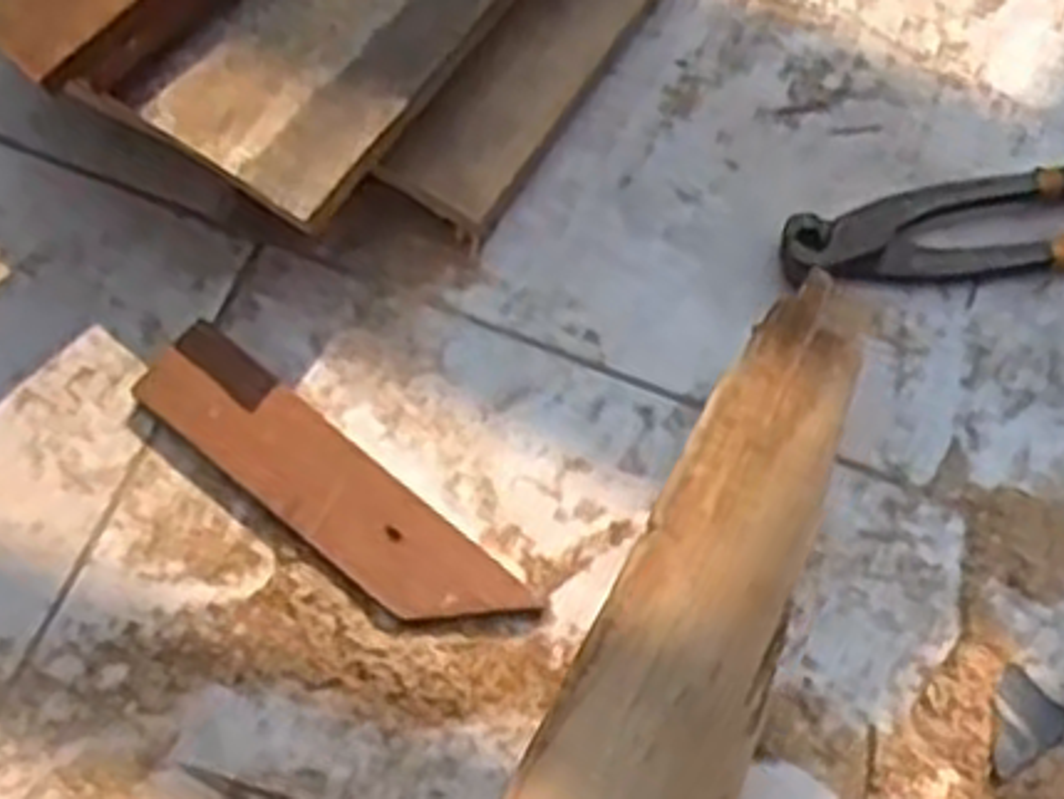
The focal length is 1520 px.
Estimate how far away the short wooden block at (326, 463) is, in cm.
56.1
